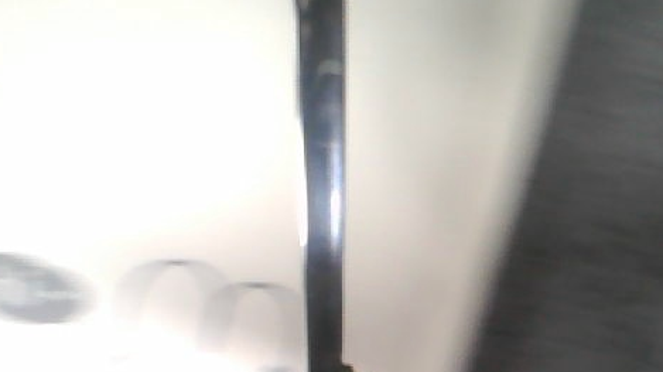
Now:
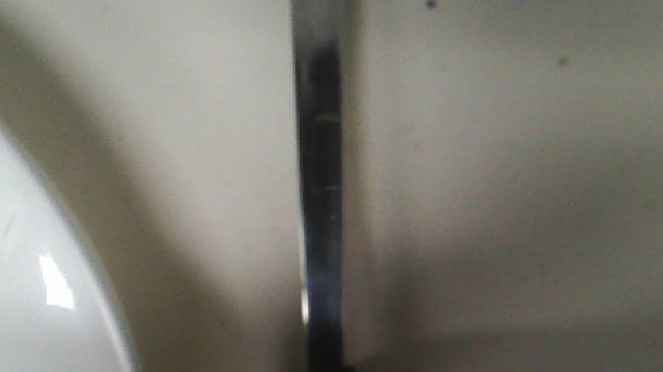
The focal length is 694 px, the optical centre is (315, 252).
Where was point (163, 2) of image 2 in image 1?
out of view
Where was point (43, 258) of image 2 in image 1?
out of view
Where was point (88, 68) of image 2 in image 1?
out of view
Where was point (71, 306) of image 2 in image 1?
out of view
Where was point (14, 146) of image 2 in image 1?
out of view
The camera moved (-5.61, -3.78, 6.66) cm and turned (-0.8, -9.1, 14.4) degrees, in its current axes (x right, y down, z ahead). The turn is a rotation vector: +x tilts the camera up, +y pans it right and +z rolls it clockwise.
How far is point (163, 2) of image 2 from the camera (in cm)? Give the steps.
Match in image 1: out of view, so can't triangulate
Estimated depth ≈ 11.3 cm
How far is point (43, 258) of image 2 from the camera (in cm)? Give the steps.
Match in image 1: out of view, so can't triangulate
Estimated depth ≈ 11.9 cm
